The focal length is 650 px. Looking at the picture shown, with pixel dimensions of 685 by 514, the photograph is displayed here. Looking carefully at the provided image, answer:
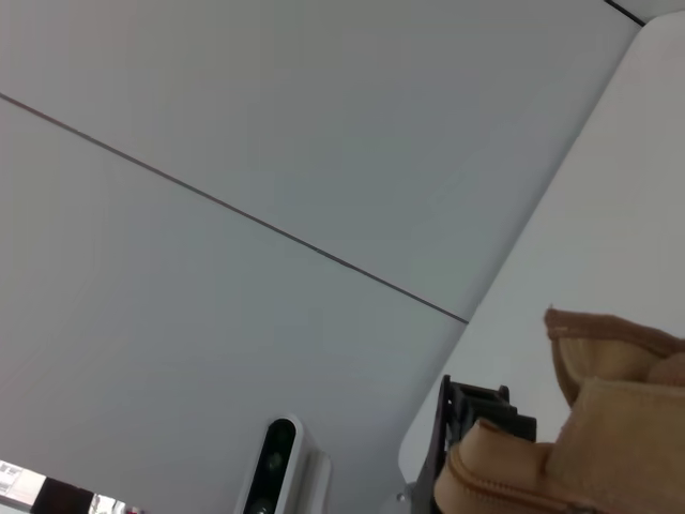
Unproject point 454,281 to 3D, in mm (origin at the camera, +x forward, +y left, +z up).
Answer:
(792, -128, -28)

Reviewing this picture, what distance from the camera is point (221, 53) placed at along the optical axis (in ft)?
2.25

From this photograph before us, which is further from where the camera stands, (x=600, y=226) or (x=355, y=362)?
(x=355, y=362)

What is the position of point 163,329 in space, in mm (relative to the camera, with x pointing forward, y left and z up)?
(746, 214, -81)

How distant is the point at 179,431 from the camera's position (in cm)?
78.0

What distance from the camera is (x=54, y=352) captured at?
0.73 meters

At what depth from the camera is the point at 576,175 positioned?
724 mm

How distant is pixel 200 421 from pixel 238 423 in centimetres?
4.5

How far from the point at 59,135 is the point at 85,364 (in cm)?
25.5

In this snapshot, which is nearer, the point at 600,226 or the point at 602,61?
the point at 600,226

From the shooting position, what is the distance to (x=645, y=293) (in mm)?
534

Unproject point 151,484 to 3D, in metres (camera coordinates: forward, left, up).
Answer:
(0.792, 0.240, -0.274)

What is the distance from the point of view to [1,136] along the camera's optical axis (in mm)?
672

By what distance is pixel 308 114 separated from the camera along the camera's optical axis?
715mm

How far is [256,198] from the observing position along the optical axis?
2.387 feet

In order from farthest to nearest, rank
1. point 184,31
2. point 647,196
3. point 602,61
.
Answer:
1. point 602,61
2. point 184,31
3. point 647,196

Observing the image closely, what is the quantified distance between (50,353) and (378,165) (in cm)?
42.4

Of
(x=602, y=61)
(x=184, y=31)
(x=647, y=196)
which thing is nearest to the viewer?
(x=647, y=196)

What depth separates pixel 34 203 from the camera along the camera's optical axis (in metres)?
0.69

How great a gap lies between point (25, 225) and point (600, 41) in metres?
0.67

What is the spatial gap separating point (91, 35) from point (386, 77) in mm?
309

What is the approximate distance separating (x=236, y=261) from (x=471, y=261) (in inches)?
11.13

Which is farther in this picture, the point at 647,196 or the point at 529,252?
the point at 529,252
